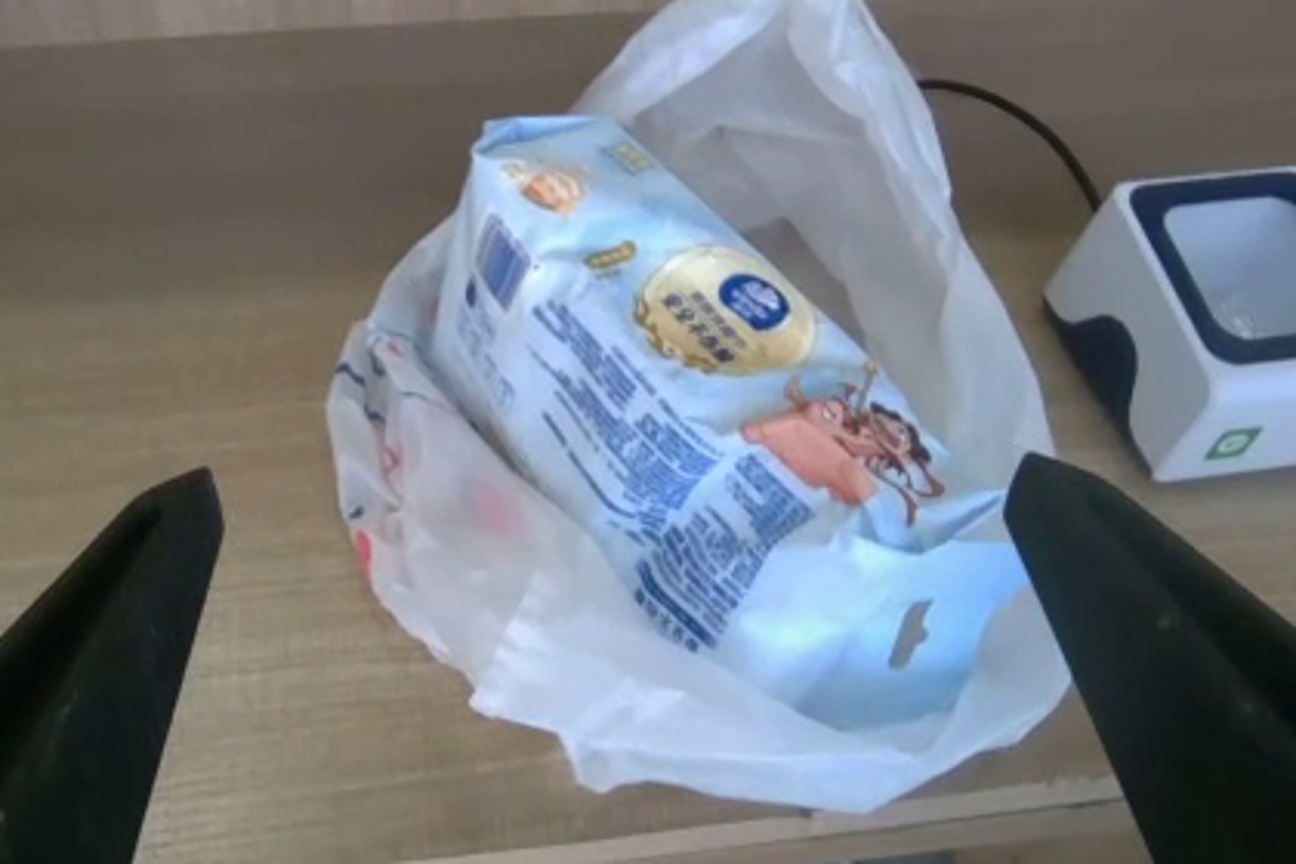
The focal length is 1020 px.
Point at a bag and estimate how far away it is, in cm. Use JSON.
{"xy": [677, 594], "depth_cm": 32.0}
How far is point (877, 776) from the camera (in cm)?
29.1
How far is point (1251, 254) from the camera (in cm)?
40.3
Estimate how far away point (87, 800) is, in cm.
9.2
